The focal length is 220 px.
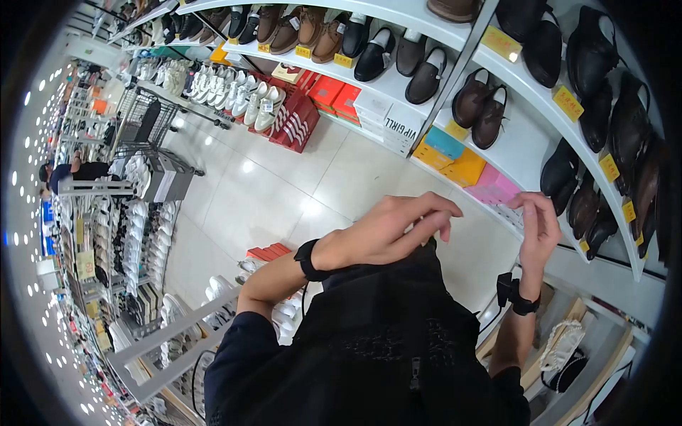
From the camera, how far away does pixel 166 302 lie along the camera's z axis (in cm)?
72.7

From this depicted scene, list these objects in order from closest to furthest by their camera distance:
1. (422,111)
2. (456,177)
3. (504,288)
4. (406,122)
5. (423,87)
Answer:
(504,288)
(423,87)
(422,111)
(406,122)
(456,177)

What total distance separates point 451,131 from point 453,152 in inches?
9.97

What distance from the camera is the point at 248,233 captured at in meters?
1.715

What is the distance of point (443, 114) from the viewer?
2.136ft

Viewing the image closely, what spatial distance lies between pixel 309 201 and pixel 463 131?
44.64 inches

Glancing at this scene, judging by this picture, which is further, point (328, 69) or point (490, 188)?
point (490, 188)

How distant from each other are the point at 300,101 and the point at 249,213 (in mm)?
988

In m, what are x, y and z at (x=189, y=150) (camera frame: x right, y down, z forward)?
(-1.546, -0.631, 1.800)

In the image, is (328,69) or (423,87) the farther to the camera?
(328,69)

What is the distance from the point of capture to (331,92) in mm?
1176

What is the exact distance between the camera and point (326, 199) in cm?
150.8

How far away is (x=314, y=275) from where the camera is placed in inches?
11.78

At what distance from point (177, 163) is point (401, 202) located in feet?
7.019

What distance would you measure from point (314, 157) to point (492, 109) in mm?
1227

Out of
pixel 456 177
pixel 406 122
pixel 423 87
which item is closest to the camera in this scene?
pixel 423 87

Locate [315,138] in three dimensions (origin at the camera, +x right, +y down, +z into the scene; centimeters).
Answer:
(-18.3, -54.4, 154.5)

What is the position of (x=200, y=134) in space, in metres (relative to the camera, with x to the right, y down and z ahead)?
(-1.358, -0.760, 1.717)

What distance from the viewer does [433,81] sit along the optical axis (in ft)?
1.928

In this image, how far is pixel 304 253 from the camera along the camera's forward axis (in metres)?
0.305

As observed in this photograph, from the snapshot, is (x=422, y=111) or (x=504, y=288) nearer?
(x=504, y=288)

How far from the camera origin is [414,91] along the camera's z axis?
0.617 meters

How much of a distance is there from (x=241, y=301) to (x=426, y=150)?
3.522 ft
